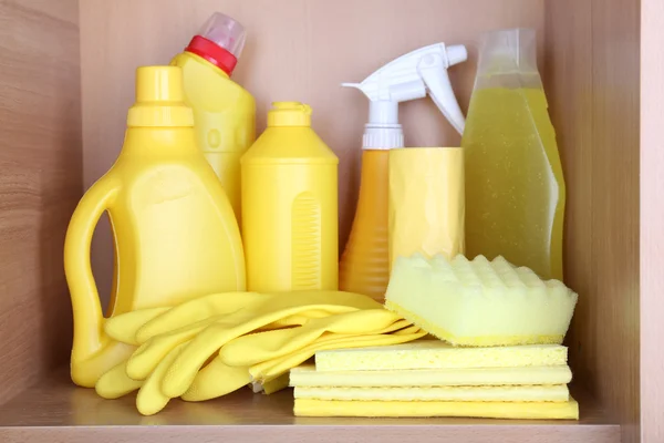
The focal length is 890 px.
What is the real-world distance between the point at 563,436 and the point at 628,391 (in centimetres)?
5

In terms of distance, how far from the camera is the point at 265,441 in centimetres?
62

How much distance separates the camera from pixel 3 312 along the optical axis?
688 millimetres

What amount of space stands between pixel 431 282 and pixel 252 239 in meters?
0.22

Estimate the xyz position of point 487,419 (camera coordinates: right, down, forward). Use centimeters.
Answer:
(11, 14, 63)

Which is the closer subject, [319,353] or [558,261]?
[319,353]

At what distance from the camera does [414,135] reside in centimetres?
93

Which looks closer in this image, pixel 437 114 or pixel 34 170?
pixel 34 170

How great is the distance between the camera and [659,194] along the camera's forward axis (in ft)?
1.83

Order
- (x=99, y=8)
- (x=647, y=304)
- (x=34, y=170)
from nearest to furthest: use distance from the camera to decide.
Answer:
(x=647, y=304)
(x=34, y=170)
(x=99, y=8)

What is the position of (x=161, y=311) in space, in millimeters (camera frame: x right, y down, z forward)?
(-141, 74, 735)

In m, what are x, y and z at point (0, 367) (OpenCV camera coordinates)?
(-0.25, 0.11, 0.68)

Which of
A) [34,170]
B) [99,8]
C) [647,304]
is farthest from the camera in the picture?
[99,8]

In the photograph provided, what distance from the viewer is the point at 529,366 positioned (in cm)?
64

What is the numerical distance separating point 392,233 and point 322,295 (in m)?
0.08

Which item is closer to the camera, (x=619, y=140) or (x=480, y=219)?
(x=619, y=140)

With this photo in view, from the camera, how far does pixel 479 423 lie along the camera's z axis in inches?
24.3

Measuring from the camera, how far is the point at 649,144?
1.84 ft

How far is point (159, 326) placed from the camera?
0.71m

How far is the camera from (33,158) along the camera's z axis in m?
0.76

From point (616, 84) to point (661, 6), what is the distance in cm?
7

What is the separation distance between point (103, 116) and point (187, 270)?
25cm

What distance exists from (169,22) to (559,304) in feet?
1.64
